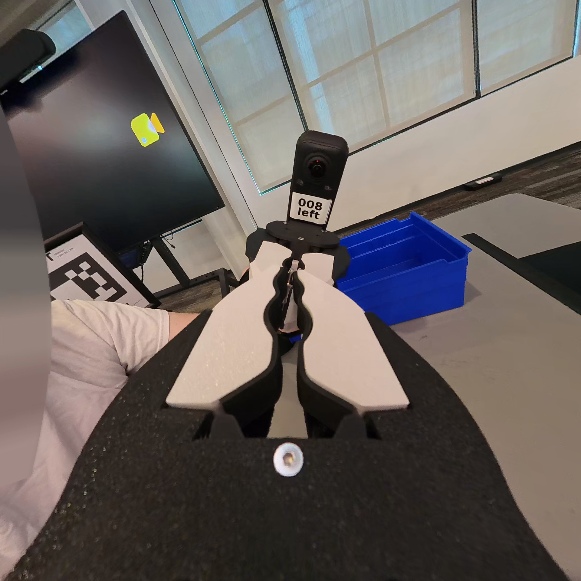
Q: Say the depth of the point at (464, 250).
1: 0.33 m 2: 0.20 m
A: 1
Q: Please tell me the depth of the grey table located at (487, 361) as seen from the camera.
1: 0.30 m 2: 0.21 m
A: 1
Q: The framed marker sign located at (85, 276) or the point at (451, 68), which one's closer?
1: the framed marker sign located at (85, 276) 2: the point at (451, 68)
A: 1
Q: How far are the framed marker sign located at (85, 276) and the grey table located at (487, 361) from each other?
1: 3.98 m 2: 0.91 m 3: 1.91 m 4: 0.44 m
A: 2
Q: Find which of the point at (218, 410) and the point at (135, 260) lies farther from the camera.
1: the point at (218, 410) 2: the point at (135, 260)
A: 2
Q: So how far away from us is the point at (264, 53) in this picture?
1: 1.05 m 2: 2.22 m
A: 2
Q: Please tell me the depth of the point at (128, 223) as seen from the camera.
1: 1.66 m 2: 11.55 m 3: 3.16 m 4: 6.05 m
A: 1
